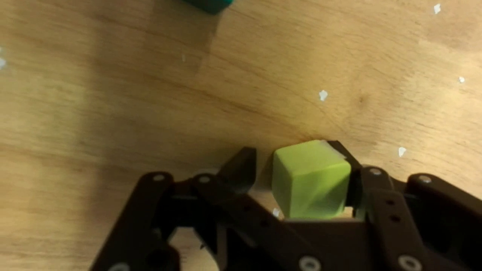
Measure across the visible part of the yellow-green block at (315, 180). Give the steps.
Real span ≈ 4.4 cm
Opposite edges: (272, 180), (349, 180)
Span in the image = 349 − 272 = 77 px
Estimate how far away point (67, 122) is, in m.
0.14
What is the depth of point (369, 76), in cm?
16.9
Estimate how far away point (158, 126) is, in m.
0.15
